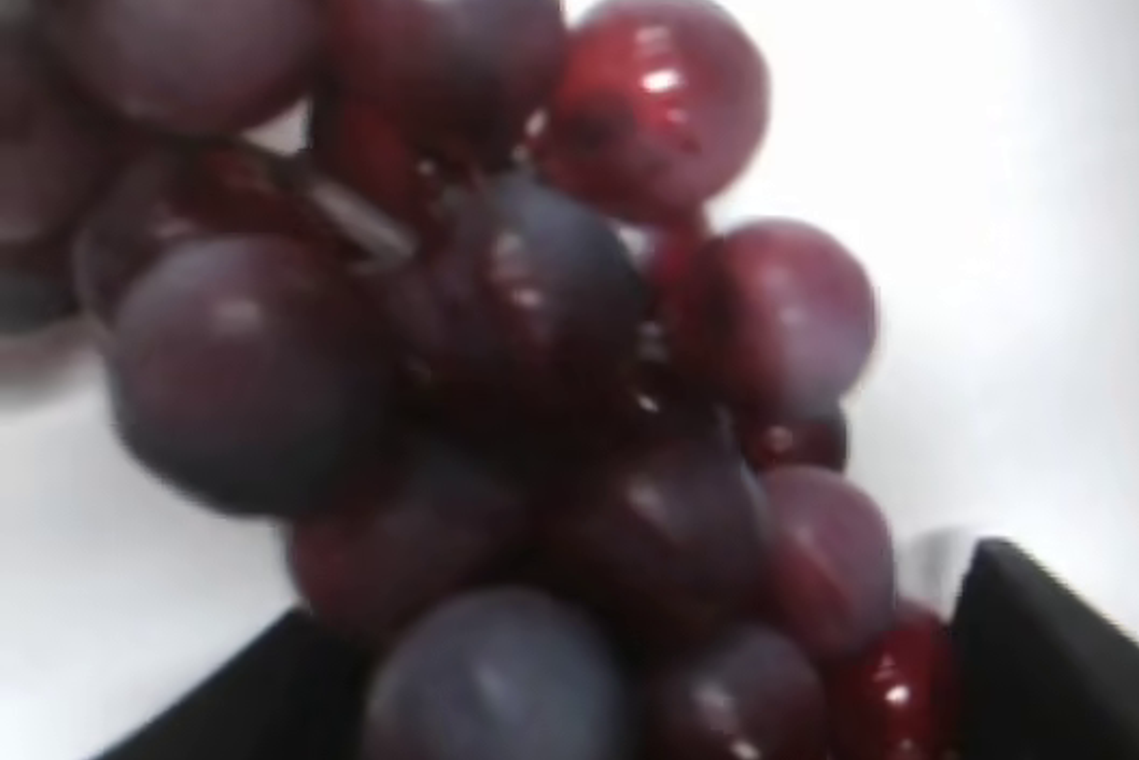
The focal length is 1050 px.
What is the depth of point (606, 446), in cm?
9.0
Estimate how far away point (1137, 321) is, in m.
0.127
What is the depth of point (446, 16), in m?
0.085
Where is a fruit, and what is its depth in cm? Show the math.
Position in the image: (496, 754)
Edges: (363, 737), (629, 726)
Span in the image = sqrt((629 - 363)**2 + (737 - 726)**2) = 266 px
Actual span ~ 2.0 cm
Depth = focal length * actual span / span in the image = 1050 * 2.0 / 266 = 7.9 cm
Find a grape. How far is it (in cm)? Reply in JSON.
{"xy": [657, 113], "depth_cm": 9.4}
